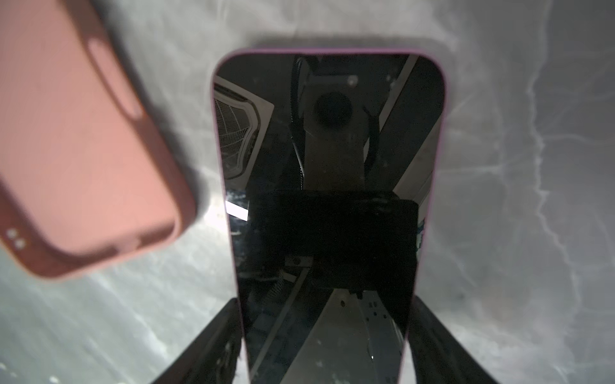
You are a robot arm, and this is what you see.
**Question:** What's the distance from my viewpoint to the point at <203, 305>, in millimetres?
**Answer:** I'd say 99 mm.

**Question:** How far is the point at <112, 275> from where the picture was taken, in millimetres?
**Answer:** That's 95 mm.

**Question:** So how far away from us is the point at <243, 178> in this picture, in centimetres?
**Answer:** I'd say 7.7 cm.

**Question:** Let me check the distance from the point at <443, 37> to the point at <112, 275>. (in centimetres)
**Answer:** 15.6 cm

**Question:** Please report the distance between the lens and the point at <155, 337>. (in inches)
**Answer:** It's about 4.1 in away.

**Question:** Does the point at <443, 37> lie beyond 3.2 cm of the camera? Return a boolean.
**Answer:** True

